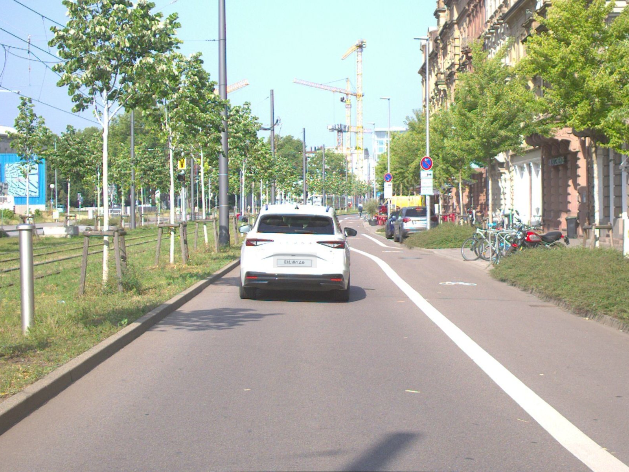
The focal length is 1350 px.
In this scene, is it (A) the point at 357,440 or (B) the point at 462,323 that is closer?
(A) the point at 357,440

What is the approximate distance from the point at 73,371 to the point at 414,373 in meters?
3.27

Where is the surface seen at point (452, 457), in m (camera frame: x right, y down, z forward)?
(0.85, 1.36, 8.33)

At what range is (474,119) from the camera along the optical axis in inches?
2054

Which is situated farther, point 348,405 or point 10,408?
point 348,405

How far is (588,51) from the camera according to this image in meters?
30.7

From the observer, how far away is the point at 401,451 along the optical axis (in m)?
8.49

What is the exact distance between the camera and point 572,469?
26.6 ft

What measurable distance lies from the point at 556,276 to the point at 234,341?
12486 millimetres

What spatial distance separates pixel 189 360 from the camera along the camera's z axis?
1325 centimetres

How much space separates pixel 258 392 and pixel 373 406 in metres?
1.09

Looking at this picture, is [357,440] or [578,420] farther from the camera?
[578,420]

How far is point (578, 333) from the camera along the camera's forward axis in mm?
17352

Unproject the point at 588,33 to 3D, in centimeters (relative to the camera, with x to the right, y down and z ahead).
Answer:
(631, -464, 3099)

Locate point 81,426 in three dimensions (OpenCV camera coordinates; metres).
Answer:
(-1.59, 1.29, 9.23)

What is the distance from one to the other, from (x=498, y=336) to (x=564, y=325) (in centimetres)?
251

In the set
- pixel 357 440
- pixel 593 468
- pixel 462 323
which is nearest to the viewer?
pixel 593 468

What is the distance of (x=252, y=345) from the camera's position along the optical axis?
48.2 feet

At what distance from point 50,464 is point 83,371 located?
150 inches

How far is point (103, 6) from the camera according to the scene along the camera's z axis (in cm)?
2170

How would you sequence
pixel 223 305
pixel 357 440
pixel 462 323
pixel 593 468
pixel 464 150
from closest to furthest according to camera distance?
pixel 593 468
pixel 357 440
pixel 462 323
pixel 223 305
pixel 464 150

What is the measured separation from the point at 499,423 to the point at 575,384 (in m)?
2.58

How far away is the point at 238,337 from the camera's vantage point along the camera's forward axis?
1557cm
